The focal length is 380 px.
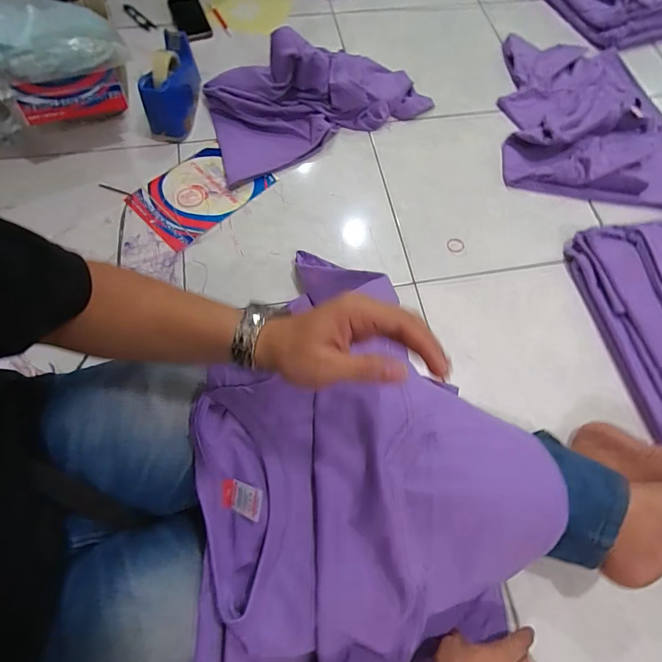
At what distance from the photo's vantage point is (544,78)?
2.737 ft

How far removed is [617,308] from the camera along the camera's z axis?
0.610m

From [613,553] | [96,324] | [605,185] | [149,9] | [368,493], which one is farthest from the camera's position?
[149,9]

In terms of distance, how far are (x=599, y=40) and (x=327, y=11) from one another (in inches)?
25.92

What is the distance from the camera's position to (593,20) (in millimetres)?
882

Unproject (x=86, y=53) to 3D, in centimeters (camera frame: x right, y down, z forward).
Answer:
(-38.8, -44.1, 60.0)

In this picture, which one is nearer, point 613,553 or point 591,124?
point 613,553

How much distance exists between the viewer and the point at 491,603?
49.0 cm

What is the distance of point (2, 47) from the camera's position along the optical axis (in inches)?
21.55

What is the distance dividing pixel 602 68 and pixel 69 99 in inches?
42.12

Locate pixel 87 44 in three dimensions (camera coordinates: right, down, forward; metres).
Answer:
(-0.380, -0.447, 0.589)

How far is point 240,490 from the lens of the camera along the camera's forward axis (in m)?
0.385

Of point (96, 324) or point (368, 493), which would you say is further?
point (368, 493)

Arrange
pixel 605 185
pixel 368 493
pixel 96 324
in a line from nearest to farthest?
1. pixel 96 324
2. pixel 368 493
3. pixel 605 185

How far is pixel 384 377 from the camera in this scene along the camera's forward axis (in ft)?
0.871

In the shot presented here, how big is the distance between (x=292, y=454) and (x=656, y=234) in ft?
2.243

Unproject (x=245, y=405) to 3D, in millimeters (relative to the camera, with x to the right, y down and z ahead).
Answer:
(-88, 77, 388)

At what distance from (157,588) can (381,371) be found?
1.029 ft

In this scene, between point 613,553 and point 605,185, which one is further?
point 605,185

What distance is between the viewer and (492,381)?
0.602 meters

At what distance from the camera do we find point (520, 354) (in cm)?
62.2

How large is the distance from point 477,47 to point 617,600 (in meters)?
1.134

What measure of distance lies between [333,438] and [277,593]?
0.149 metres
